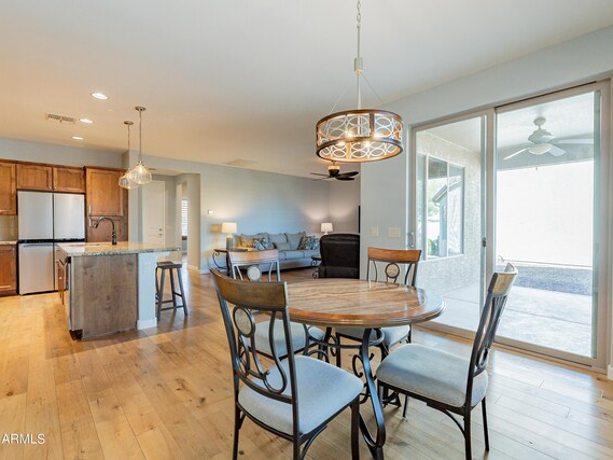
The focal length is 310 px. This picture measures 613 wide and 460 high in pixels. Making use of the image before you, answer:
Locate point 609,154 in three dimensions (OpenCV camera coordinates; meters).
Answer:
(2.41, -0.60, 2.41)

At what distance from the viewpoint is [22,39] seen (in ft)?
8.19

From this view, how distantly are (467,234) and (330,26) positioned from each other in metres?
2.46

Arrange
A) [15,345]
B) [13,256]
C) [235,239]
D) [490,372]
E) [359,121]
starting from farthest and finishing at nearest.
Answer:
[235,239], [13,256], [15,345], [490,372], [359,121]

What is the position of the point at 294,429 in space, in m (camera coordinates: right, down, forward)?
(-0.04, 0.75, 1.15)

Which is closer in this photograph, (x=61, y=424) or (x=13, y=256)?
(x=61, y=424)

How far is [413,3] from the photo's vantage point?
207 centimetres

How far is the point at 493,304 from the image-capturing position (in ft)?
4.54

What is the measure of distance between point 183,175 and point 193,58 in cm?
566

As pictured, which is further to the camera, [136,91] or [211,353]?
[136,91]

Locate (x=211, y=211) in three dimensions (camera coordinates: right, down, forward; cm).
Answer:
(-228, -44, 746)

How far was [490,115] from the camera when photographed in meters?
3.05

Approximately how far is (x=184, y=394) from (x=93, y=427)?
53 cm

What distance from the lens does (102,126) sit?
463 cm

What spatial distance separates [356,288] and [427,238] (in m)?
1.92

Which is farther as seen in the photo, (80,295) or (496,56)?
(80,295)

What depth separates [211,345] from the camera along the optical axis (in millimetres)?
3096

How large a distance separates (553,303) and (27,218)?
23.6ft

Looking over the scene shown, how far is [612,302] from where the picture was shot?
233 centimetres

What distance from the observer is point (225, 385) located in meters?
2.32

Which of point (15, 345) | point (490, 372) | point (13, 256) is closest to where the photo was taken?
point (490, 372)

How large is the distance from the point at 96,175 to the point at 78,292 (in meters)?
3.35

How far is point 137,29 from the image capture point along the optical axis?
2384 millimetres
